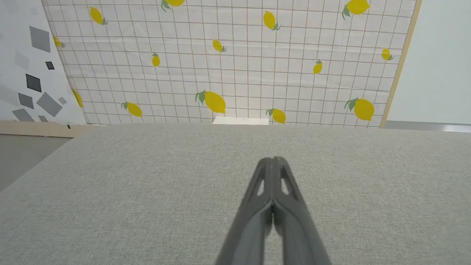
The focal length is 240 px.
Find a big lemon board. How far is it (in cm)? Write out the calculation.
Pixel: (203, 51)
Edge pixels: (63, 54), (403, 54)
Size in the image = 403 - 63 = 340 px
Real size ≈ 121.6 cm
Distance from the camera = focal length × real size / size in the image = 240 × 121.6 / 340 = 85.8 cm
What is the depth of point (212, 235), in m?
0.23
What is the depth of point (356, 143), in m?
0.38
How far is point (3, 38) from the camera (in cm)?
81.6
